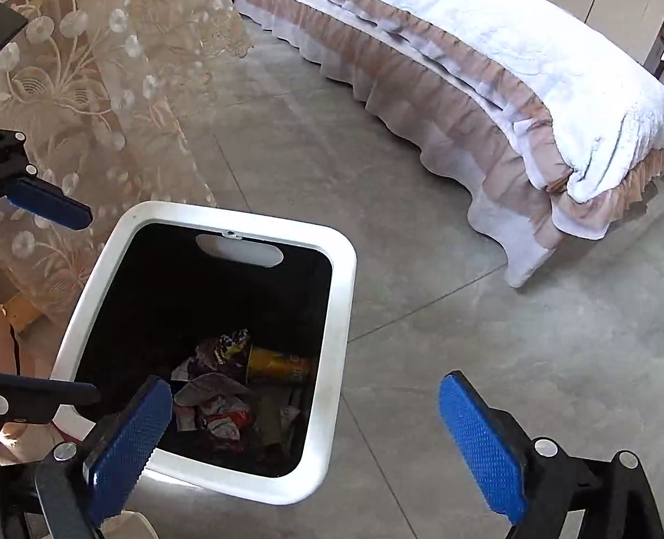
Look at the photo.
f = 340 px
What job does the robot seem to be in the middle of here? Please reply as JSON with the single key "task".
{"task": "putting rubbish into a trash bin"}
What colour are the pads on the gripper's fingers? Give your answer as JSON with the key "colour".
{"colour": "blue"}
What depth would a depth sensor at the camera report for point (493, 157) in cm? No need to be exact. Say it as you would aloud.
fifty-six centimetres
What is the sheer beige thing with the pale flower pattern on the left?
A lace curtain
